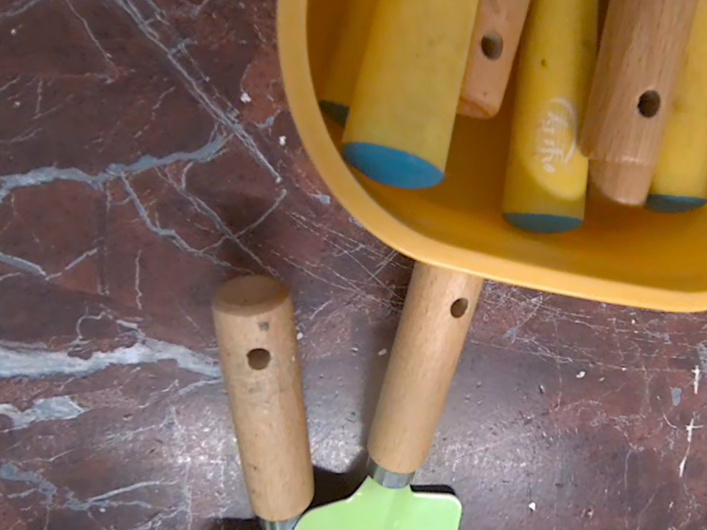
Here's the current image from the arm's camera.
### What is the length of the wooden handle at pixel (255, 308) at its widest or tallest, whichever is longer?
3.2in.

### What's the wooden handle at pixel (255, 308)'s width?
0.9in.

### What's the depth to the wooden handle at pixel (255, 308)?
6.6in.

